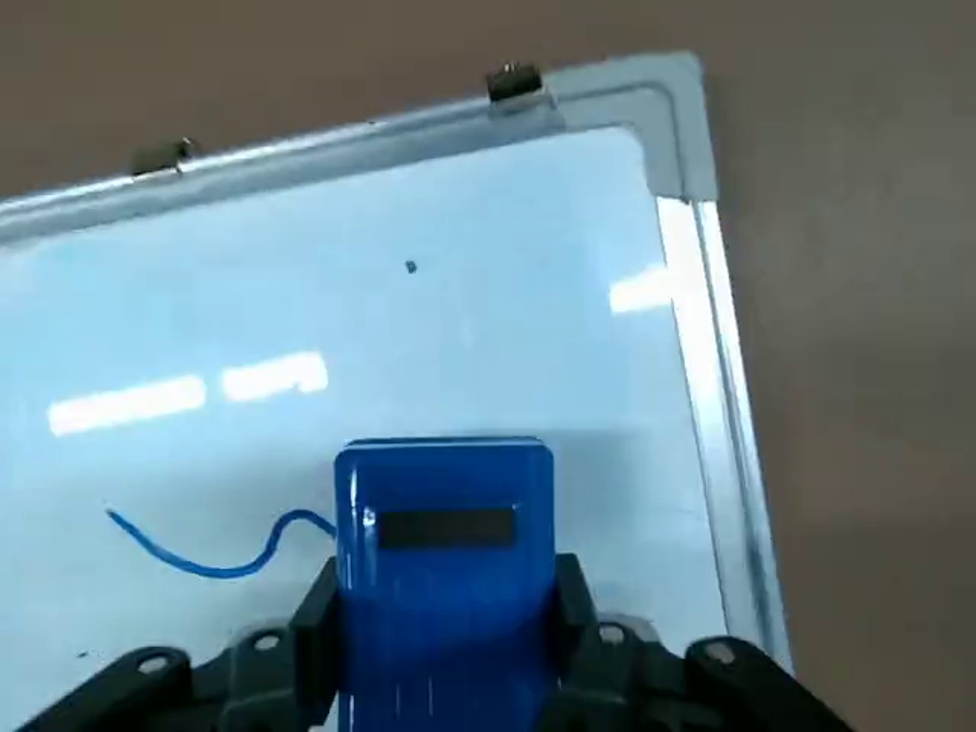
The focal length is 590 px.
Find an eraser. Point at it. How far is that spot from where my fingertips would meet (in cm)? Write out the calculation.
Where the fingertips would meet: at (457, 575), depth: about 15.6 cm
Eraser: at (443, 532), depth: about 13.1 cm
Ahead = object depth - fingertip depth = 13.1 - 15.6 = -2.5 cm
Right of the fingertips: about -0.2 cm
Down from the fingertips: about -1.8 cm
Total distance = sqrt(ahead^2 + right^2 + down^2) = sqrt((-2.5)^2 + (-0.2)^2 + (-1.8)^2) = 3.1 cm
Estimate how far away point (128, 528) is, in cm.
19.8
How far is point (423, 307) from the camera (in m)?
0.187
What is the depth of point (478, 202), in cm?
18.5
